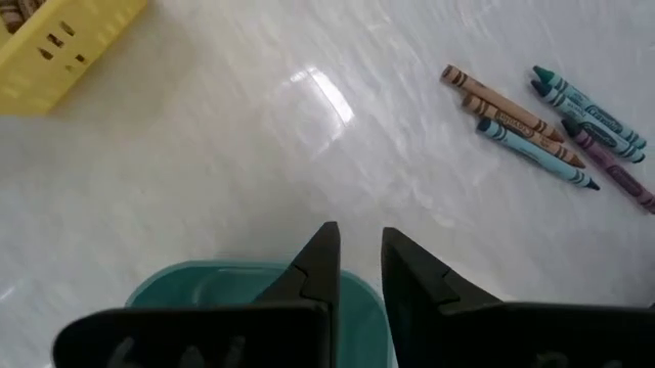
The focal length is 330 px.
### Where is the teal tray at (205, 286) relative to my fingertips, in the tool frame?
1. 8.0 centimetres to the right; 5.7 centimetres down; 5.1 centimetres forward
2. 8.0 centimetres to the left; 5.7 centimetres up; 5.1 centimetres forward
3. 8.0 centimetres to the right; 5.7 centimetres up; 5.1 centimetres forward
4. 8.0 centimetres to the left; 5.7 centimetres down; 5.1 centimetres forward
4.

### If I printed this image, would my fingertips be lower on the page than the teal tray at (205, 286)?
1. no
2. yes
1.

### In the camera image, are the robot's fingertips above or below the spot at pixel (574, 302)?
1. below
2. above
2.

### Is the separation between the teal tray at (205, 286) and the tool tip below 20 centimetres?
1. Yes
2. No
1.

